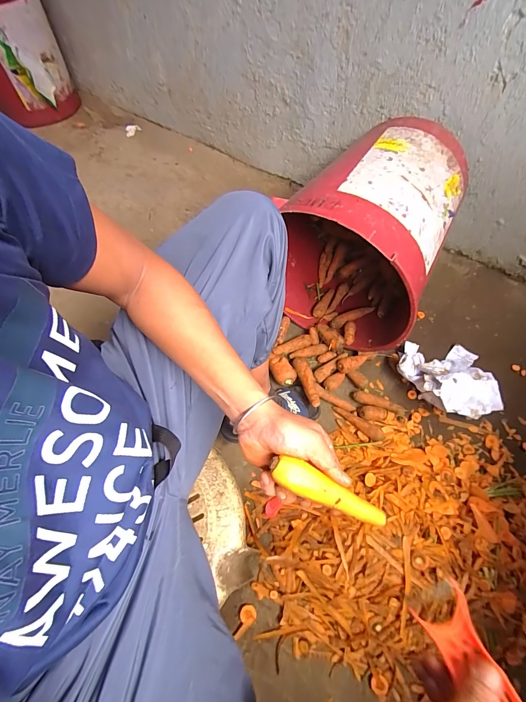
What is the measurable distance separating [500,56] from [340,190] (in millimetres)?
521

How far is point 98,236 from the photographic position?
0.314m

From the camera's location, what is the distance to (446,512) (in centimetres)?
72.0

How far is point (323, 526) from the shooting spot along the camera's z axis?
0.711 metres

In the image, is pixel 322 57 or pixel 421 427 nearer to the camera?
pixel 421 427

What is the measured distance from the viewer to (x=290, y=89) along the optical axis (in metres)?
1.154

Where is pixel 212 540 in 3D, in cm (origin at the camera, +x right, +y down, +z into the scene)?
(-7.5, 28.3, 49.0)

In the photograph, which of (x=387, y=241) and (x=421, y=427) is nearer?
(x=387, y=241)

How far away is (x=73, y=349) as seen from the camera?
0.271 metres

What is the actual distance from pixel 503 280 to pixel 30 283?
133.2 cm

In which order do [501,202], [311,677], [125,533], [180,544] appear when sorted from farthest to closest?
[501,202] → [311,677] → [180,544] → [125,533]

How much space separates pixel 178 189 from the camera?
1442 millimetres

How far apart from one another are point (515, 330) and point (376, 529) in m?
0.762

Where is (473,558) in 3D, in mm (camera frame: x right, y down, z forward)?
(434, 428, 676)

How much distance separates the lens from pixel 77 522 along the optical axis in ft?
0.803

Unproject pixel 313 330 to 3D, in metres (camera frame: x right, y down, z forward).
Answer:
(0.152, -0.062, 0.983)

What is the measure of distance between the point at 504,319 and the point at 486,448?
0.438 meters

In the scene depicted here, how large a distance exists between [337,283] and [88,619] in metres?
0.990

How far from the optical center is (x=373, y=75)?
0.955 metres

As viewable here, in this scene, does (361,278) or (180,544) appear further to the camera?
(361,278)

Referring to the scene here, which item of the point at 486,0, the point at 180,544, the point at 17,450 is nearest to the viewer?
the point at 17,450

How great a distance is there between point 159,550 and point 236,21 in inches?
60.84

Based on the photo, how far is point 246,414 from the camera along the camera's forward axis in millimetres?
367
